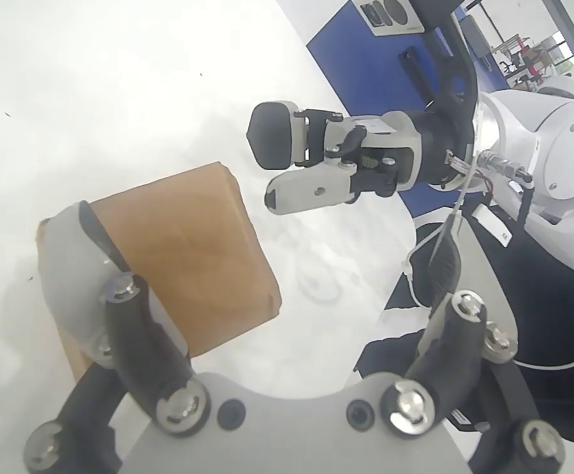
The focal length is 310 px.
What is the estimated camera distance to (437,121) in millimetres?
209

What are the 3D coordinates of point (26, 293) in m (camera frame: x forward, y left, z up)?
(0.180, 0.151, -0.033)

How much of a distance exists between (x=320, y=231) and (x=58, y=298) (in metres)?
0.288

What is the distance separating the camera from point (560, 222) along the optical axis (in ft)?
0.805

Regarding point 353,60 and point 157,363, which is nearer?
point 157,363

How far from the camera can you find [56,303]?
7.7 centimetres

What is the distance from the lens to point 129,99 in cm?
25.1

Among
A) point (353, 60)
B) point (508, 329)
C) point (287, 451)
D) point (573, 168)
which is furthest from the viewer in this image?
point (353, 60)

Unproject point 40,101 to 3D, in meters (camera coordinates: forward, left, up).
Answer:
(0.208, 0.178, 0.096)

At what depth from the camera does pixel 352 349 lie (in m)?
0.327

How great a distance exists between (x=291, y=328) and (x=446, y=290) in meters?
0.206

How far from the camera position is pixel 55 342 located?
0.182 meters

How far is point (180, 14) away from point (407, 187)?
0.312m

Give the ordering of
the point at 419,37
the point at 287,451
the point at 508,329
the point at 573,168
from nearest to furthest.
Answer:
the point at 287,451 → the point at 508,329 → the point at 573,168 → the point at 419,37

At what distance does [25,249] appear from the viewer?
0.604 ft

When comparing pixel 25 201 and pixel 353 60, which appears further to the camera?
pixel 353 60

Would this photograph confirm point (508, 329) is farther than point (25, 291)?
No

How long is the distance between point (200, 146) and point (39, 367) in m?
0.199

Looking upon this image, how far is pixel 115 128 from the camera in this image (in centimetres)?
23.7

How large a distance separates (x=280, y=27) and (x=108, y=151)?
34.2 cm

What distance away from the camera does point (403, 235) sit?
46.2 centimetres

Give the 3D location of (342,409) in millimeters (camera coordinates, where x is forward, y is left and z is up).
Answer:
(62, -11, -34)

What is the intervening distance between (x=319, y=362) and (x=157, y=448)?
0.255 metres
